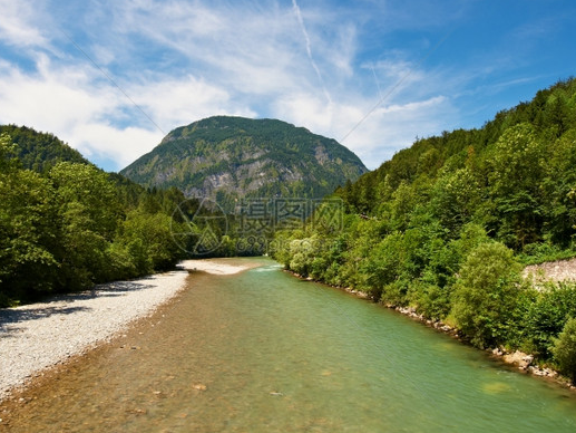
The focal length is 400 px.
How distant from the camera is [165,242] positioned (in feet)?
248

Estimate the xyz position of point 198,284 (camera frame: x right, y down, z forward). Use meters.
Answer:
(-12.83, 9.65, 55.78)

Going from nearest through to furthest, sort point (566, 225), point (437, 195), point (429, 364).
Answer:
point (429, 364)
point (566, 225)
point (437, 195)

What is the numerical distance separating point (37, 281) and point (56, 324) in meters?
11.8

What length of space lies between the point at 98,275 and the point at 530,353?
146 feet

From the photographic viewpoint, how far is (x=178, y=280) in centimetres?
5865

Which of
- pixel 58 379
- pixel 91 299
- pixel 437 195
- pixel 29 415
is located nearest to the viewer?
pixel 29 415

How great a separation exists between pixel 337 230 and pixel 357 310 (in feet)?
104

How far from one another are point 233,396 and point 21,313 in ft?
66.2

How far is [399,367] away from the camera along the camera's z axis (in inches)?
769

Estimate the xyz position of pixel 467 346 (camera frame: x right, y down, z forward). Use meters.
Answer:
(10.21, 7.55, 23.89)

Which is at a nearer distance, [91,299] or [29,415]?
[29,415]

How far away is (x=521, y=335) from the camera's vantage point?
2133 centimetres

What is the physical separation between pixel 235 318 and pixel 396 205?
49856 mm

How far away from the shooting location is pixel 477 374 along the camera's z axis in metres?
19.1

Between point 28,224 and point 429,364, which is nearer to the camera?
point 429,364

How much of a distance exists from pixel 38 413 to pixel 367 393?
11.9 metres

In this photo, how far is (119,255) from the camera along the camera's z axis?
2082 inches

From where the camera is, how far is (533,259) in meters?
38.4

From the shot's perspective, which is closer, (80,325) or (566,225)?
(80,325)

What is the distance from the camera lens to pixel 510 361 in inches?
823

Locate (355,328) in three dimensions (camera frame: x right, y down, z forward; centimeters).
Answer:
(452, 774, 2782)

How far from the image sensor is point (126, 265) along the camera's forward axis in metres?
54.4
